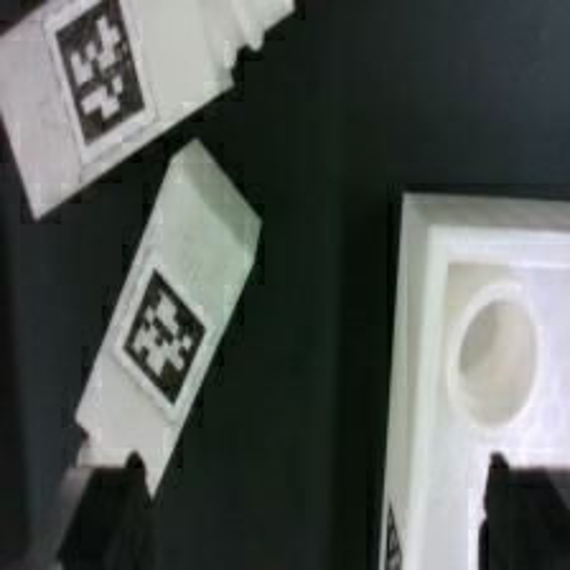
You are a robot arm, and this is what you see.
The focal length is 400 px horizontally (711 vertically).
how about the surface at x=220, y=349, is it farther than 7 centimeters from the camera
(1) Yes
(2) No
1
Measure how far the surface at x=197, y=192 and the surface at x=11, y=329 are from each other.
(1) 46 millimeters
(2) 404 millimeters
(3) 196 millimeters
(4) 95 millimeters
4
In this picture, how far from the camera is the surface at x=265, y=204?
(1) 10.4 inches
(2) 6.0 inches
2
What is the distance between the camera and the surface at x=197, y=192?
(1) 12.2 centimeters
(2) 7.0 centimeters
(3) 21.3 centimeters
1
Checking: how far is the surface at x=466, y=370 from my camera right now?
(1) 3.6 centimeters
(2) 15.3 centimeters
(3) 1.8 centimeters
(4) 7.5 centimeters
2
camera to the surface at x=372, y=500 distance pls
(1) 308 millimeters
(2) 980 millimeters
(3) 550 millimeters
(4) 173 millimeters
4
